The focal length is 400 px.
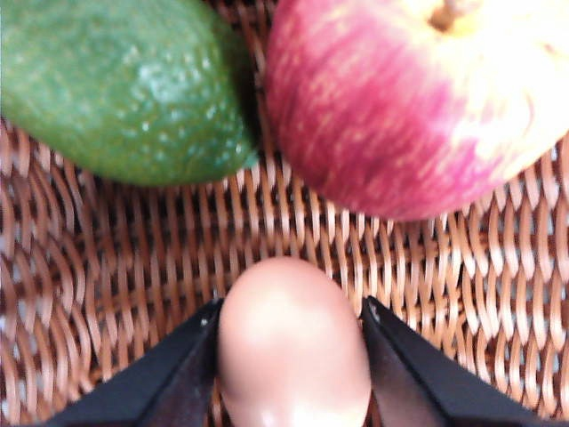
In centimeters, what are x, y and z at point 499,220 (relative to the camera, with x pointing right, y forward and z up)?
(6.6, 13.1, -0.2)

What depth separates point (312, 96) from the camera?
0.075 m

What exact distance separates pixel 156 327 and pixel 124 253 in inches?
1.07

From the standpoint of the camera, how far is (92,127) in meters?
0.085

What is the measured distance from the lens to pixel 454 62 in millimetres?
67

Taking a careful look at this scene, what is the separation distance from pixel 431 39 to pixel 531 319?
0.101 meters

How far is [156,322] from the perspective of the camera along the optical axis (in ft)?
0.443

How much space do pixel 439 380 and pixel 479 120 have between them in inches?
1.96

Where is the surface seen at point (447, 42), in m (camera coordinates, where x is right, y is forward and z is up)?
(0.025, 0.068, 0.029)

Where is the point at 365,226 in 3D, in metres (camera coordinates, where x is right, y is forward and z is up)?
(0.025, 0.142, -0.005)

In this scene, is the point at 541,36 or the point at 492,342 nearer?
the point at 541,36

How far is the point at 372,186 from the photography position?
0.082 m

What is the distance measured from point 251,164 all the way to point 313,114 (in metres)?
0.038

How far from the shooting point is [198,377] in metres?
0.097

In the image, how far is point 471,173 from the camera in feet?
0.247

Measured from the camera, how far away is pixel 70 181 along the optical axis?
127 mm

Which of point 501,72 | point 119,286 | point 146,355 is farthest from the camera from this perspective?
point 119,286

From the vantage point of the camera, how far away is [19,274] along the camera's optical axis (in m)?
0.111

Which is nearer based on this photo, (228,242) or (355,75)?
(355,75)

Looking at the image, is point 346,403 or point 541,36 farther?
point 346,403

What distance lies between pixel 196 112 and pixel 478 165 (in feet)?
0.195

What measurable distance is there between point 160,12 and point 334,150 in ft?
0.147

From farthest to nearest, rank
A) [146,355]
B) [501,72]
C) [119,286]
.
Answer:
1. [119,286]
2. [146,355]
3. [501,72]
